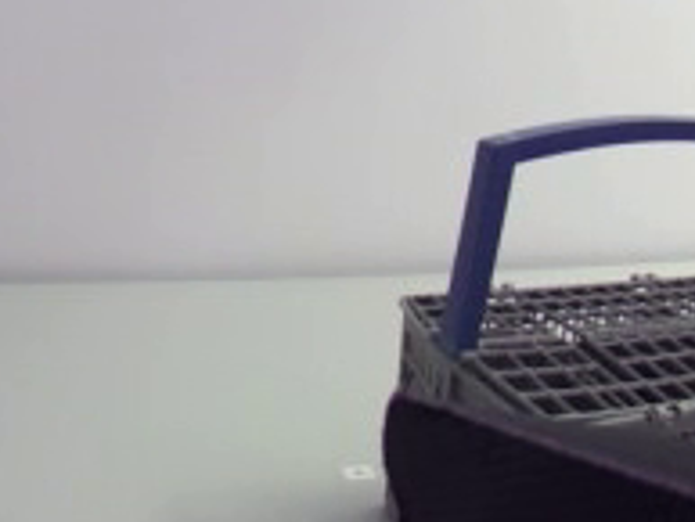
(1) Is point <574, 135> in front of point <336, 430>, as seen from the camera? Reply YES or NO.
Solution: YES.
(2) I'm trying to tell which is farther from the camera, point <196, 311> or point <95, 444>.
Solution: point <196, 311>
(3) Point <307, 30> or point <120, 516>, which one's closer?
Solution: point <120, 516>
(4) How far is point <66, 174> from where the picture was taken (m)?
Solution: 0.755
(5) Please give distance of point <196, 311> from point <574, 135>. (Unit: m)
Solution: 0.464
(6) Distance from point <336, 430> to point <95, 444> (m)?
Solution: 0.153
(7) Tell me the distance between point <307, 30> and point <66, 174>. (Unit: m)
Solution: 0.277
